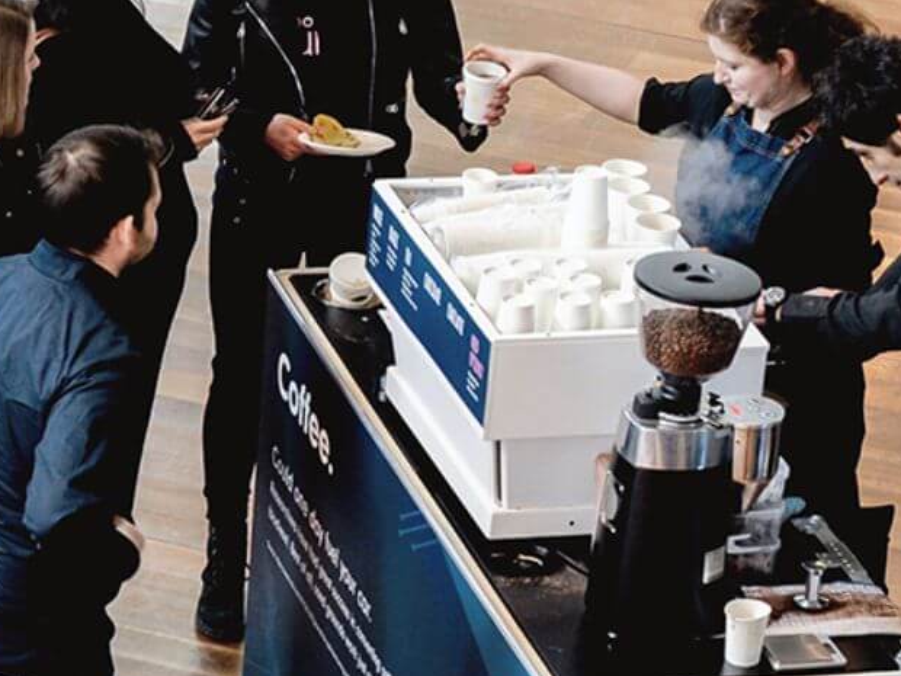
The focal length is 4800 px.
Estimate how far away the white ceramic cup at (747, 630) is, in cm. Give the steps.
Edge pixels: (748, 597), (745, 670)
Actual size ≈ 10.7 cm
Size in pixels = √((748 - 745)² + (670 - 597)²) = 73 px
Distance = focal length × actual size / size in pixels = 4800 × 10.7 / 73 = 703.6 cm
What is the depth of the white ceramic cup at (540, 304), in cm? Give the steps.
Edge pixels: (541, 276), (541, 333)
Actual size ≈ 8.8 cm
Size in pixels = 333 - 276 = 57 px
Distance = focal length × actual size / size in pixels = 4800 × 8.8 / 57 = 741.1 cm
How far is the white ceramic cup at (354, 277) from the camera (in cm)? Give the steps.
Edge pixels: (351, 252), (352, 308)
Actual size ≈ 10.2 cm
Size in pixels = √((352 - 351)² + (308 - 252)²) = 56 px
Distance = focal length × actual size / size in pixels = 4800 × 10.2 / 56 = 874.3 cm
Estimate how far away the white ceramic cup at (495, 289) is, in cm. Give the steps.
Edge pixels: (510, 267), (480, 307)
Actual size ≈ 7.7 cm
Size in pixels = √((510 - 480)² + (307 - 267)²) = 50 px
Distance = focal length × actual size / size in pixels = 4800 × 7.7 / 50 = 739.2 cm
